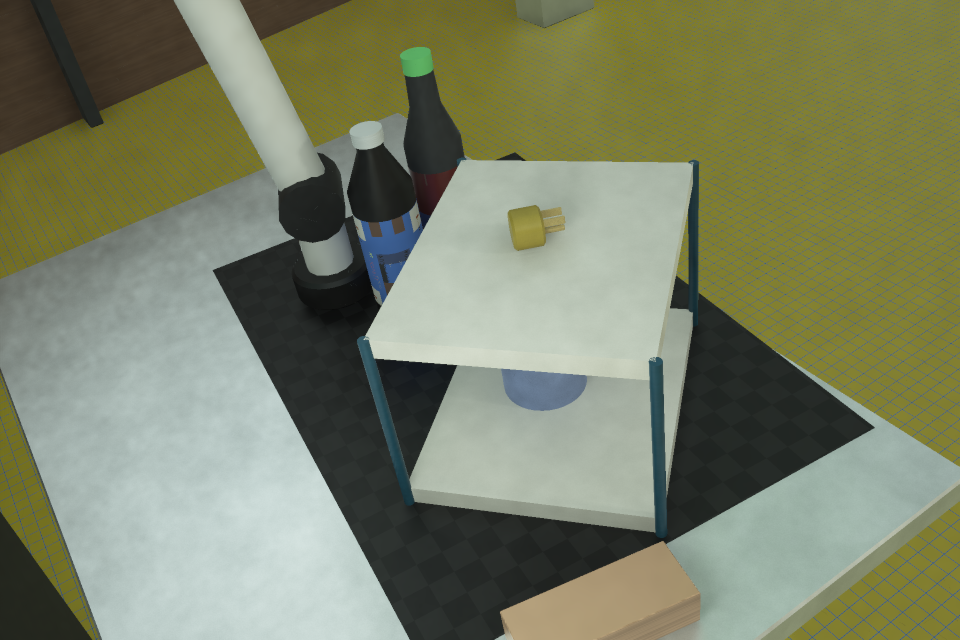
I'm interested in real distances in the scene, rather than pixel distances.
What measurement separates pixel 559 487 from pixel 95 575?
380 mm

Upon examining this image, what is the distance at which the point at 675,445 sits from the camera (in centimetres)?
76.8

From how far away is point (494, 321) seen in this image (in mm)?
648

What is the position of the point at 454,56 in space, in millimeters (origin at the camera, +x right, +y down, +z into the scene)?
(-87, -904, 3188)

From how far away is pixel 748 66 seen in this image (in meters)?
2.81

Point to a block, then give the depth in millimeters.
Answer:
[611, 602], 626 millimeters

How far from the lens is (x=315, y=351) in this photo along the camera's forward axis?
3.057 feet

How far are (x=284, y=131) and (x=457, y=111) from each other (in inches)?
80.47

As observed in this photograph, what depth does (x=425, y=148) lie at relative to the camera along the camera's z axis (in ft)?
3.04

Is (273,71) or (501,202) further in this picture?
(273,71)

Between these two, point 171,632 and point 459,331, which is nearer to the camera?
point 459,331

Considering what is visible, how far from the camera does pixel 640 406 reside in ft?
2.57

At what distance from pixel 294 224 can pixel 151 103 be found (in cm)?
260.8

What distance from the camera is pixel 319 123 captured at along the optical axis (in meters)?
2.93

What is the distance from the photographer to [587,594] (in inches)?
24.92

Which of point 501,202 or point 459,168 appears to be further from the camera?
point 459,168

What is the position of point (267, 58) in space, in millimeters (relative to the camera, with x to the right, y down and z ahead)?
(-193, -238, 846)

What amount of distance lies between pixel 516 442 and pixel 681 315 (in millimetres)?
213
